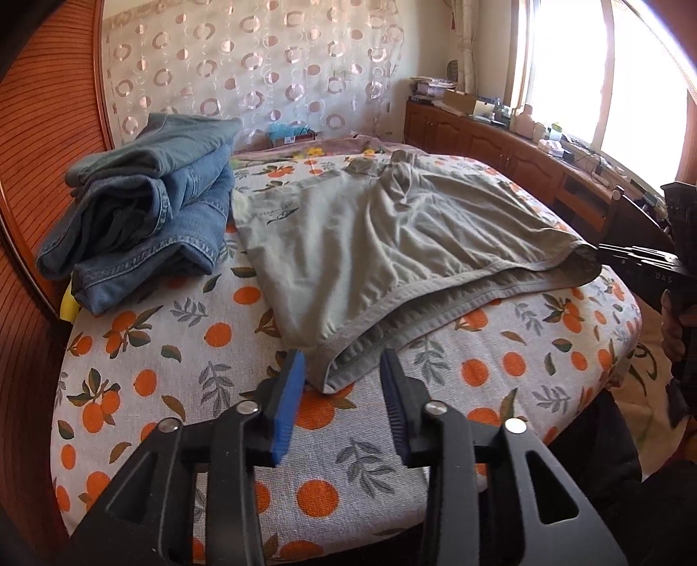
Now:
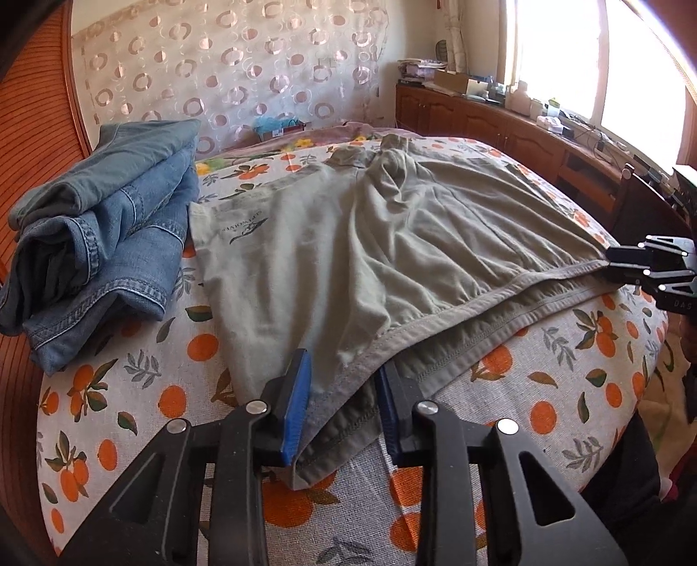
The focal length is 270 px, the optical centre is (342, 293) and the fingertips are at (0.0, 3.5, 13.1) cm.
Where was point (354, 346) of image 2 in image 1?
[373, 293]
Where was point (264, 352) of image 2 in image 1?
[302, 296]
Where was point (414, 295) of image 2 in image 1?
[413, 268]
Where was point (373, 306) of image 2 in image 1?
[387, 267]
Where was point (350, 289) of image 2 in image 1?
[367, 257]
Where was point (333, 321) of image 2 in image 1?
[355, 277]
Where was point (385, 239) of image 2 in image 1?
[393, 229]
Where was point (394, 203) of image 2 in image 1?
[400, 205]
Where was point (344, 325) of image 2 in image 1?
[363, 280]
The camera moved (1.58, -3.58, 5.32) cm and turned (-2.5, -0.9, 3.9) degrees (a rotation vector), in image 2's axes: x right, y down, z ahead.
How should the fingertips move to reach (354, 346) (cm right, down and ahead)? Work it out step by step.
Same point in image 1: (373, 293)
Lens distortion: small
Corrected for the turn = (373, 293) rotated by (2.5, 0.9, -3.9) degrees = (377, 279)
Shift in y = 279 - 346 = -67 px
Pixels from centre = 279 - 293 = -14 px
Depth = (focal length * move down - pixels from centre * move ahead) / shift = (270 * (-3.58) - (-14) * 5.32) / (-67) = (-966.6 - (-74.48)) / (-67) = -892.12 / (-67) = 13.3 cm
Right of the camera = (x - centre x) * depth / focal length = (354 - 342) * 13.3 / 270 = 0.6 cm
Down from the camera = (y - centre y) * depth / focal length = (346 - 293) * 13.3 / 270 = 2.6 cm
From the fingertips = (right, down, depth) - fingertips = (0.6, 2.6, 13.3) - (0.0, 3.5, 13.1) = (0.6, -0.9, 0.2) cm
Between the fingers? yes
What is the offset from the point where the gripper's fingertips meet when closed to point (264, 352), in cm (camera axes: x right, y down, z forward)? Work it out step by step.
Same point in image 1: (302, 296)
Lens distortion: small
Corrected for the turn = (302, 296) rotated by (2.5, 0.9, -3.9) degrees = (306, 287)
Shift in y = 287 - 352 = -65 px
Pixels from centre = 287 - 293 = -6 px
Depth = (focal length * move down - pixels from centre * move ahead) / shift = (270 * (-3.58) - (-6) * 5.32) / (-65) = (-966.6 - (-31.92)) / (-65) = -934.68 / (-65) = 14.4 cm
Right of the camera: about -4.3 cm
Down from the camera: about 3.3 cm
From the fingertips = (right, down, depth) - fingertips = (-4.3, 3.3, 14.4) - (0.0, 3.5, 13.1) = (-4.3, -0.2, 1.3) cm
Between the fingers? maybe
